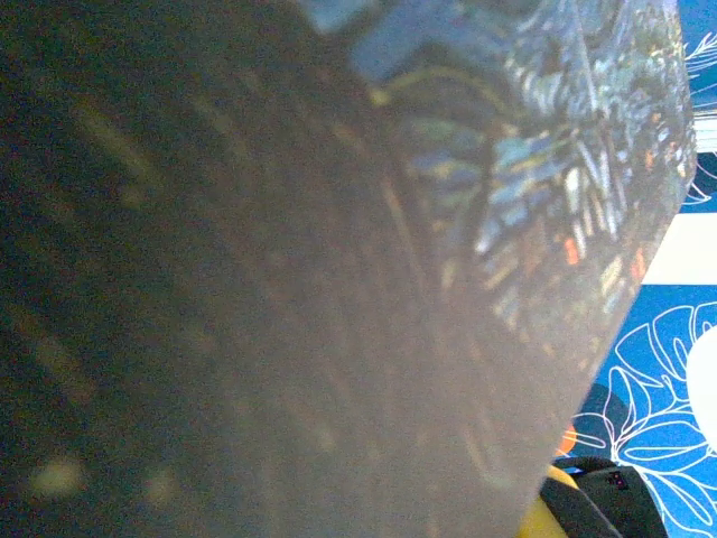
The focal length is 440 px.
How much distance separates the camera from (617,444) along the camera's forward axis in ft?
2.066

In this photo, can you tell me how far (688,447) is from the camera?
0.613 metres

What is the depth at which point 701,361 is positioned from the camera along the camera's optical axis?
2.076 ft

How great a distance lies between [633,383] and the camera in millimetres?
643

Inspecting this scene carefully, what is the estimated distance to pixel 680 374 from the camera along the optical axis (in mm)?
634

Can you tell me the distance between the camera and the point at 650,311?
0.660 metres

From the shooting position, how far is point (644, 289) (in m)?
0.668

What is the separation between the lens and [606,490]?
21.9 centimetres

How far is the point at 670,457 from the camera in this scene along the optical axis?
0.615m

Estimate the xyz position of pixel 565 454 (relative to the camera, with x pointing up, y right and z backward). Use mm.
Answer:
(-275, 301, -639)
